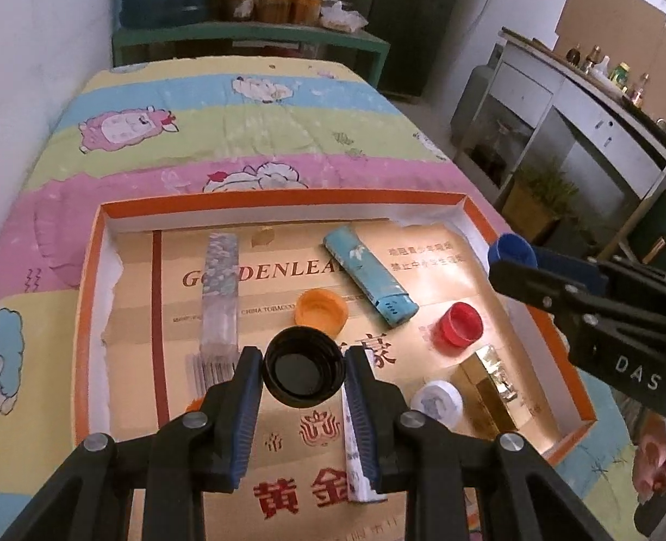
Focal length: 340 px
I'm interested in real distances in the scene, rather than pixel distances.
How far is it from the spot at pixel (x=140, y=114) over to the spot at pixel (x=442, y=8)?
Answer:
I get 2.132 meters.
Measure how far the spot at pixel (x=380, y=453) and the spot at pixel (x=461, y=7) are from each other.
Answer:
Straight line: 2.478 meters.
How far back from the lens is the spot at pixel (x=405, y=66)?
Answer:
The depth is 1.855 meters.
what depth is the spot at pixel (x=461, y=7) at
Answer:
1.578 meters from the camera.
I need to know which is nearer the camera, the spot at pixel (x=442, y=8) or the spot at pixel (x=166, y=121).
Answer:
The spot at pixel (x=166, y=121) sits closer.
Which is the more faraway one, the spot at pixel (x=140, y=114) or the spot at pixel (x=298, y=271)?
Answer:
I'd go with the spot at pixel (x=140, y=114).
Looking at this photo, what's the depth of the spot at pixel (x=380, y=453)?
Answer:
Depth: 0.072 meters.
